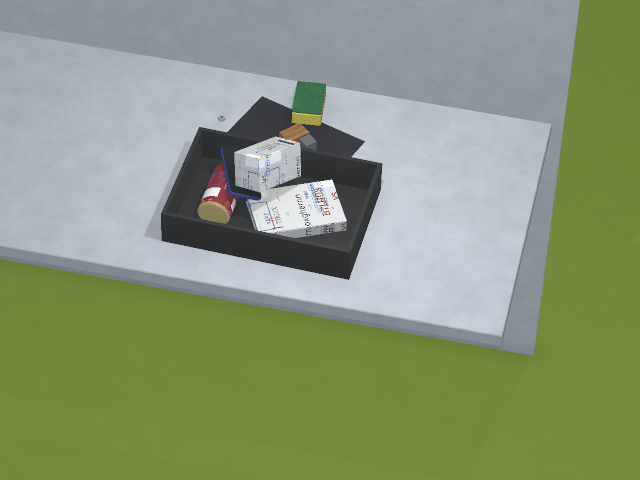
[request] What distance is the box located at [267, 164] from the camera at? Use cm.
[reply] 484cm.
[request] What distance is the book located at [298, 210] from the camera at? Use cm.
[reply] 491cm.
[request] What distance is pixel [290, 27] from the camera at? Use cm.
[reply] 541cm.
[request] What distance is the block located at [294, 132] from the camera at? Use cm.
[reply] 508cm.
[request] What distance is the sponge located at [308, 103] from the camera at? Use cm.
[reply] 512cm.
